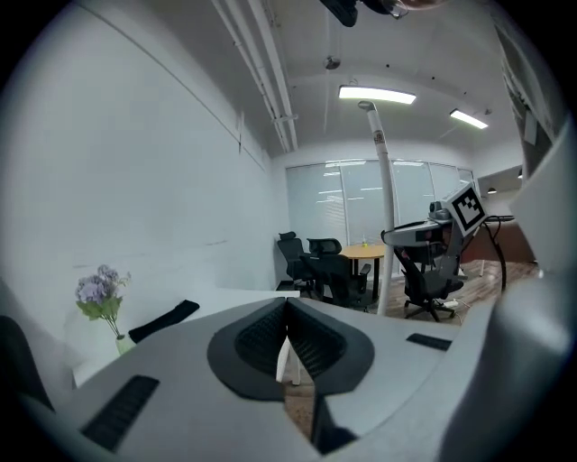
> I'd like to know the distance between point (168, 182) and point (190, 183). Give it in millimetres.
~155 mm
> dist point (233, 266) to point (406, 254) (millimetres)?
~1087 mm
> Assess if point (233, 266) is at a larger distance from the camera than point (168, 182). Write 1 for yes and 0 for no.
1
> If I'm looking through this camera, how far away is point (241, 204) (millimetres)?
~1259 mm
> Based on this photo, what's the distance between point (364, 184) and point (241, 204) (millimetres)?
~2126 mm
